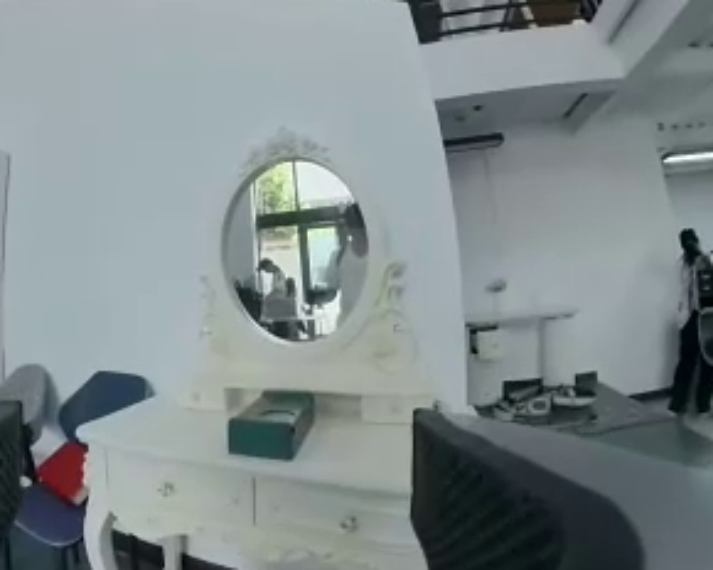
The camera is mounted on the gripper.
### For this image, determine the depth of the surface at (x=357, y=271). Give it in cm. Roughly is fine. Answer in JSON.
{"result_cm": 112}

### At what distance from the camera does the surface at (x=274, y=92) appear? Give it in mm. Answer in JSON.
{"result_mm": 1128}

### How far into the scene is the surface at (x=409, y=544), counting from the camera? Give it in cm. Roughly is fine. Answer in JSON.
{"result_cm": 67}

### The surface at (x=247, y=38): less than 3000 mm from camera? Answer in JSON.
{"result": true}

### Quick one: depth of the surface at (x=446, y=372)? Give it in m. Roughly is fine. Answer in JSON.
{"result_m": 1.09}

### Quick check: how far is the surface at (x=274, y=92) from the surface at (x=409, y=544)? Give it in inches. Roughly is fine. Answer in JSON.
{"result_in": 50}

